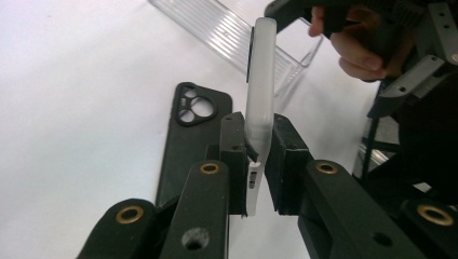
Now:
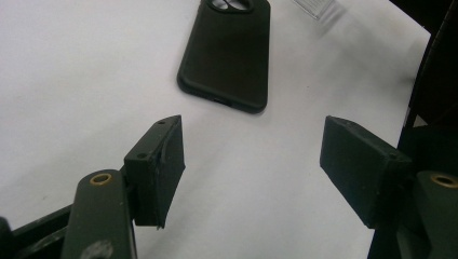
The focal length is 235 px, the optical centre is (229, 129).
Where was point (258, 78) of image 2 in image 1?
hidden
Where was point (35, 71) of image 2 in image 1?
[42, 230]
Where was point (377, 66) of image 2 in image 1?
[329, 133]
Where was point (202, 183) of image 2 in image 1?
out of view
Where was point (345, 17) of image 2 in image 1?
[302, 85]
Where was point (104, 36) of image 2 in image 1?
[92, 176]
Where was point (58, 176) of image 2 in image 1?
out of view
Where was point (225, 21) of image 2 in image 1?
[192, 133]
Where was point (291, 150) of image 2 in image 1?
[251, 245]
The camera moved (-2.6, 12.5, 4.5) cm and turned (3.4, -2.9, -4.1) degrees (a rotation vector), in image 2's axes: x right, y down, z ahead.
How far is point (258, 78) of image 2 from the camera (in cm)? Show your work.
In image 1: hidden, so can't triangulate
Depth by eye ≈ 21.0 cm
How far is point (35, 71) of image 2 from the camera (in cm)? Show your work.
In image 1: (42, 230)
Lens distortion: small
With the camera's turn undone = (42, 230) rotated by (-3.4, 2.9, 4.1) degrees = (49, 229)
Parallax in y = 229 − 71 = 158 px
Pixels from centre = 229 − 129 = 100 px
Depth = (focal length × move down − pixels from centre × move ahead) / parallax = (235 × 12.5 − 100 × 4.5) / 158 = (2937.5 − 450) / 158 = 2487.5 / 158 = 15.7 cm
